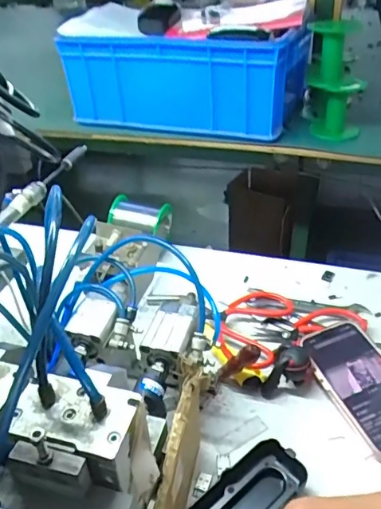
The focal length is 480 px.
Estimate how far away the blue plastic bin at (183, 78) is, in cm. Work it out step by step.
Opposite edges: (68, 91), (304, 84)
Physical size ≈ 36.3 cm
Size in the image = √((304 - 68)² + (91 - 84)²) = 236 px
Depth = focal length · physical size / size in the image = 480 · 36.3 / 236 = 73.8 cm
